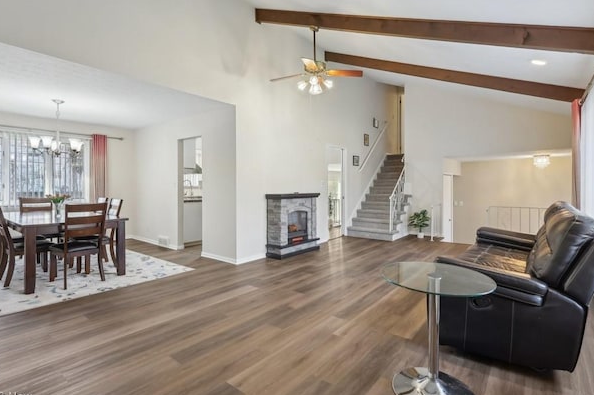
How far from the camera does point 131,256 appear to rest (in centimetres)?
560

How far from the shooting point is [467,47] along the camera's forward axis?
13.3 feet

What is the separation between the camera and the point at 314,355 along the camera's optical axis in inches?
94.1

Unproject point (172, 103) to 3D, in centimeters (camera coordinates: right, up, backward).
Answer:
(-201, 152, -496)

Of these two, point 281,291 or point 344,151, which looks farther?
point 344,151

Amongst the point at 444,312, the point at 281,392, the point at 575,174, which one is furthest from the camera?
the point at 575,174

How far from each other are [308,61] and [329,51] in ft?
9.51

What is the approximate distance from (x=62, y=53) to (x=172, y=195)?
11.3 ft

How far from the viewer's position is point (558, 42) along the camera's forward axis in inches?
117

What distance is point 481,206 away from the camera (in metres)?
9.08

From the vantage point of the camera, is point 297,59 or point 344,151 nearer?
point 297,59

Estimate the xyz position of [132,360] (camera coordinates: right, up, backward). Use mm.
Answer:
(-1245, -1233, -2338)

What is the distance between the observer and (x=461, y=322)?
2.32m

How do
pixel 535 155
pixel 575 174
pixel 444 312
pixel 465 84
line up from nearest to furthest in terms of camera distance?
pixel 444 312 < pixel 575 174 < pixel 465 84 < pixel 535 155

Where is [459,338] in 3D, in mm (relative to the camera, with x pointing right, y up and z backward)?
(1232, -1069, -2343)

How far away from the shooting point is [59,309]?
3287 millimetres

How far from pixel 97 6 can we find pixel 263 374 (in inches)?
162

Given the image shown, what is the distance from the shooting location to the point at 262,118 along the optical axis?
5.55 metres

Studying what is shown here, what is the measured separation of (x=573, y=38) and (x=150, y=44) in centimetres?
463

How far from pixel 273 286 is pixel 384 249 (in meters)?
3.15

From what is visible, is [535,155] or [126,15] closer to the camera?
[126,15]

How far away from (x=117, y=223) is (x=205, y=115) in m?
2.37

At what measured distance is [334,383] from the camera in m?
2.06
